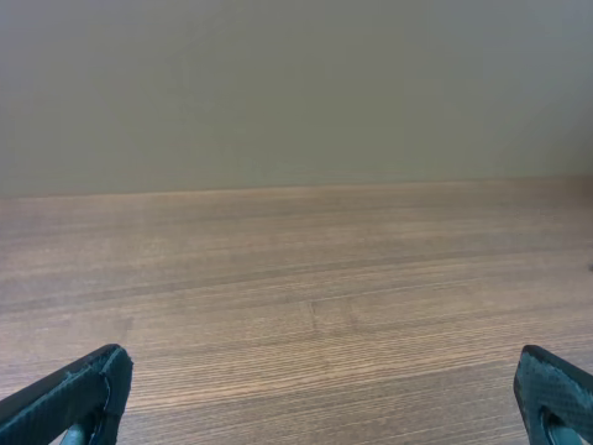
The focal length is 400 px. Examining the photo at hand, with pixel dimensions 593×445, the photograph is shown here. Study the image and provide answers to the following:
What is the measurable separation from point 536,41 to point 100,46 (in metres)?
0.610

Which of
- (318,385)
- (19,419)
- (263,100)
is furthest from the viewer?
(263,100)

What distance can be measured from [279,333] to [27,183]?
0.443 m

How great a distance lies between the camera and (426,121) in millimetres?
619

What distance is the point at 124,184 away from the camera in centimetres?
59.7

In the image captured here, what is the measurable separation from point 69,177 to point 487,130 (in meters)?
0.641

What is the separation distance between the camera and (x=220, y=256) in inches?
18.17

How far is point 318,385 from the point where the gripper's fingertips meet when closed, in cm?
23.1

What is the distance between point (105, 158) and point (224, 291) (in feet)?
0.981

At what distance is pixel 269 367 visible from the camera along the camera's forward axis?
12.66 inches

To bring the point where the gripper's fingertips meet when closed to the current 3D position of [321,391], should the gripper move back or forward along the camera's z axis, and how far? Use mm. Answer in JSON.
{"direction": "forward", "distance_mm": 206}

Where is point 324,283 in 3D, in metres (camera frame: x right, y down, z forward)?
(0.030, 0.064, 0.419)

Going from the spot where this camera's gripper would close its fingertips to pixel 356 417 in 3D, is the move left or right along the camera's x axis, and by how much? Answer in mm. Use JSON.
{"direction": "right", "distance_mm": 37}

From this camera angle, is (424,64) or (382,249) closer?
(382,249)

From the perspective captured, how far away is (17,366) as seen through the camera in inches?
12.70

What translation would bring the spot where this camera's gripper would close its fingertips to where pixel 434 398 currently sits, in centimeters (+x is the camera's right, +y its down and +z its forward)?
(9.8, 9.9, 20.0)

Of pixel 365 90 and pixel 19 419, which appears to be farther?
pixel 365 90

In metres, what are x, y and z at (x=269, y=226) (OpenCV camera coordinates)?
(-0.033, 0.006, 0.521)

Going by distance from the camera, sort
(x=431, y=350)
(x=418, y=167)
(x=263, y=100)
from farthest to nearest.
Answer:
(x=418, y=167) → (x=263, y=100) → (x=431, y=350)

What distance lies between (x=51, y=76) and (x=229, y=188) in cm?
26.1

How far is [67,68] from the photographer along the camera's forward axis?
513 millimetres

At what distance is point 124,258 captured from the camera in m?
0.454

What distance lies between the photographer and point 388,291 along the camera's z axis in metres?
0.410

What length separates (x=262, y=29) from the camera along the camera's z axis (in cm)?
52.0

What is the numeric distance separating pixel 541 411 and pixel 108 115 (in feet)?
1.912

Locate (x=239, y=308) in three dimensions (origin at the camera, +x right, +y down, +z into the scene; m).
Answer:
(-0.053, 0.081, 0.383)

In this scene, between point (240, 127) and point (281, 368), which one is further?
point (240, 127)
